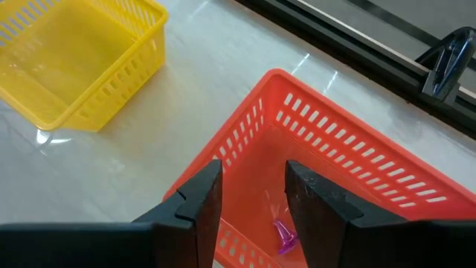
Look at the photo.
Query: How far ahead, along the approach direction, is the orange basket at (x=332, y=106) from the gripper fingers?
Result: around 4.9 cm
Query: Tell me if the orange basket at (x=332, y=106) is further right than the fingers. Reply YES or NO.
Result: YES
